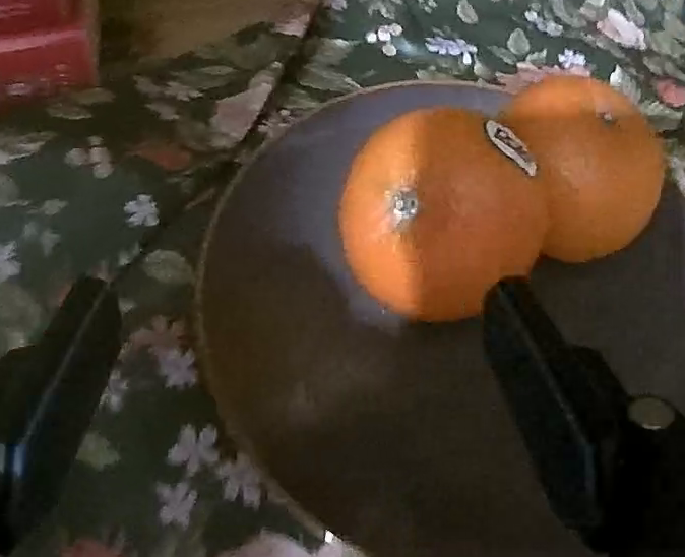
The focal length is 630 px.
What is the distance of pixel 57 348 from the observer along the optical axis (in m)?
0.091

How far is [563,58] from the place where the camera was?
0.310 meters

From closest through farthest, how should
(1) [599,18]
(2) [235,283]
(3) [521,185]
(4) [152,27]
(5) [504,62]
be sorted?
(3) [521,185], (2) [235,283], (4) [152,27], (5) [504,62], (1) [599,18]

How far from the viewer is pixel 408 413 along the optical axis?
186 mm

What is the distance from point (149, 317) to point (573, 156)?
14.5 centimetres

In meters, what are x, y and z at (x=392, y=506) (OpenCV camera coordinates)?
(0.014, 0.064, 0.165)

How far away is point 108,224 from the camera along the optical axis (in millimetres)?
198

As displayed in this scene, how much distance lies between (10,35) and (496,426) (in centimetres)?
21.9

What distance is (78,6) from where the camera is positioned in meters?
0.210

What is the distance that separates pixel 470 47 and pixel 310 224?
0.525 feet

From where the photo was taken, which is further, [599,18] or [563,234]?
[599,18]

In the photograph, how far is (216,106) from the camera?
247 millimetres

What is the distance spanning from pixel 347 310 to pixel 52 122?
120mm

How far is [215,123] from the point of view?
239 millimetres

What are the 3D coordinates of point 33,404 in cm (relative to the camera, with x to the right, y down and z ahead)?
(-4.2, 2.0, 7.9)

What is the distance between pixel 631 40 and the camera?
0.343 meters

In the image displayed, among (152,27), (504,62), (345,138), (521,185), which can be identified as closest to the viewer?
(521,185)

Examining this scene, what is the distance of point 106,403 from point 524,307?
13.2 cm

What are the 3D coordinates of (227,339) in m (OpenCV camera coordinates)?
(-0.033, 0.018, 0.179)

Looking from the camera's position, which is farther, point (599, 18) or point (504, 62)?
point (599, 18)

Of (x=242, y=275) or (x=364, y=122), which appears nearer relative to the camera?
(x=242, y=275)

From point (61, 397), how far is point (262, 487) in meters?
0.102

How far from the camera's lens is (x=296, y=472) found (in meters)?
0.163
